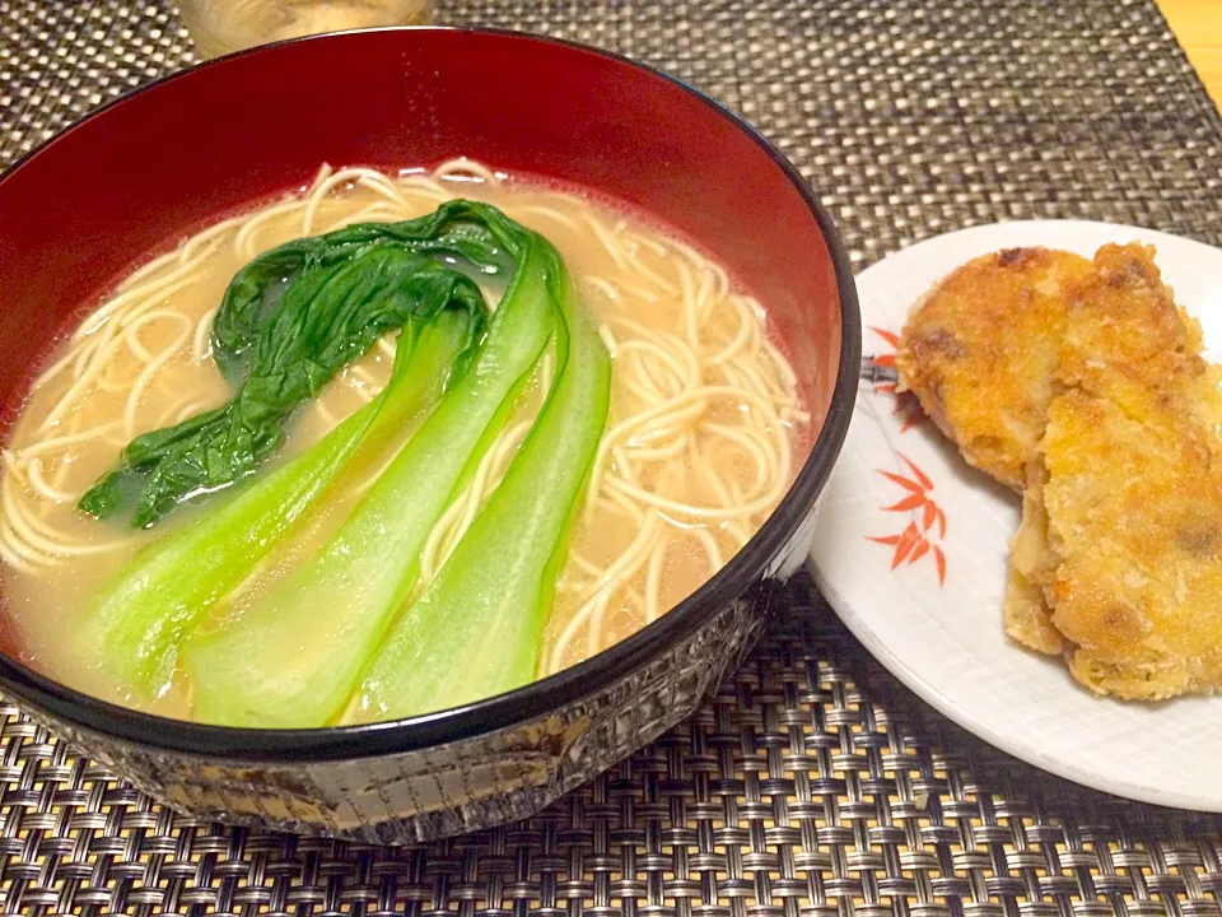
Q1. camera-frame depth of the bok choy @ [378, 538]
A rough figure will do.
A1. 28 cm

